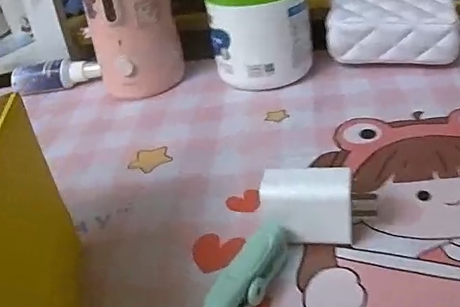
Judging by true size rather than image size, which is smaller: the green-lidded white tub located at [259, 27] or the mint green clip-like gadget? mint green clip-like gadget
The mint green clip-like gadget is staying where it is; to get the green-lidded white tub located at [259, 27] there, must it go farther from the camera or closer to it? closer
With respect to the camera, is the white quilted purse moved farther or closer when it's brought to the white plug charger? closer
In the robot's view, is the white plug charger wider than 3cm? yes
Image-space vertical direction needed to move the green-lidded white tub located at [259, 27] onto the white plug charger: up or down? down
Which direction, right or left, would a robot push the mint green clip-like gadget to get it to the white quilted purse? right
